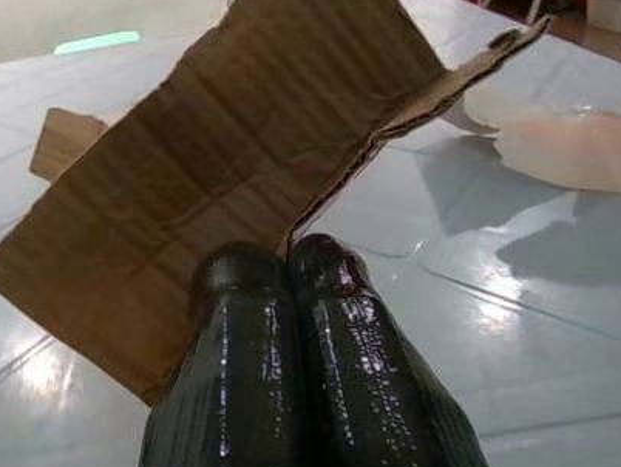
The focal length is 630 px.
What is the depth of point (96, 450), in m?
0.191
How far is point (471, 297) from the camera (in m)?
0.234
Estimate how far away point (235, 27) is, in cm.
14.4
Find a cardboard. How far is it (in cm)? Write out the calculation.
Pixel: (315, 68)
Edges: (72, 345), (398, 1)
Size in pixels = √((398 - 72)² + (345 - 1)²) = 474 px
Actual size ≈ 10.9 cm
Distance from the camera = focal length × actual size / size in pixels = 630 × 10.9 / 474 = 14.5 cm
